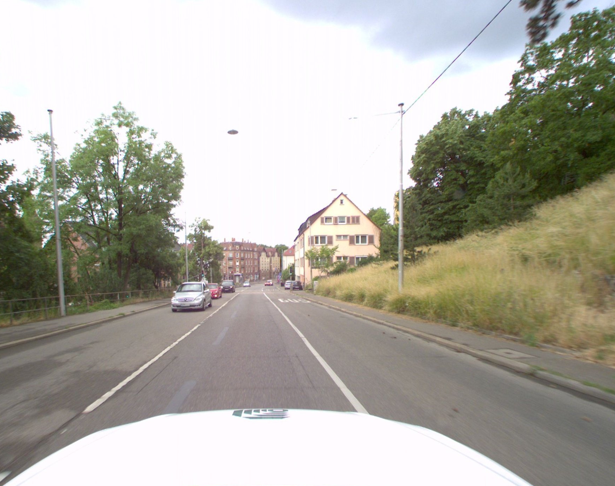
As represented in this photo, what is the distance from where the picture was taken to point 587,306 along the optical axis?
949 cm

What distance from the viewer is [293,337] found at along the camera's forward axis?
894cm

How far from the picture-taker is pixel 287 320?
42.1 ft

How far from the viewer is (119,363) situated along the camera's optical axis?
5.98m

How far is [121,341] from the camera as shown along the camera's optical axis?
8228 mm

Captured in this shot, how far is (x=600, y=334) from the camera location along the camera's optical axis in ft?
22.3

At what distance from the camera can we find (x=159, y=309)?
19.1 metres

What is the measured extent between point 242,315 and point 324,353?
814 cm

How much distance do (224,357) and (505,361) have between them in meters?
5.22

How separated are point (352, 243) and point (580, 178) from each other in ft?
82.0

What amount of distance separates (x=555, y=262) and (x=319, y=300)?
14.4 metres

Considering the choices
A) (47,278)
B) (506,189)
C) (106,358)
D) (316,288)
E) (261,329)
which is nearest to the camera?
(106,358)

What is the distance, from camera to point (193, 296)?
1756cm

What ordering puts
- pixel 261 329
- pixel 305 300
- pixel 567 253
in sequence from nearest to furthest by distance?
1. pixel 261 329
2. pixel 567 253
3. pixel 305 300

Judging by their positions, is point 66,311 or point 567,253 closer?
point 567,253

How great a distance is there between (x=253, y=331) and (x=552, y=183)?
30843mm

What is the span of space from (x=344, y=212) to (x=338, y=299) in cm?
2576

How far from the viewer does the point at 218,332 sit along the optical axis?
32.4ft

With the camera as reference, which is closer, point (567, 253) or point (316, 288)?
point (567, 253)

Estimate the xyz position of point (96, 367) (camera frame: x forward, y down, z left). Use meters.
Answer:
(5.66, 2.28, 3.93)

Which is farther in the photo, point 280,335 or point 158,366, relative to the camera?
point 280,335

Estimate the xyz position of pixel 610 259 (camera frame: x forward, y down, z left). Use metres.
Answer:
(10.34, 0.52, -7.85)

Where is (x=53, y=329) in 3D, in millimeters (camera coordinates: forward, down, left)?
(10010, 2810, 8465)
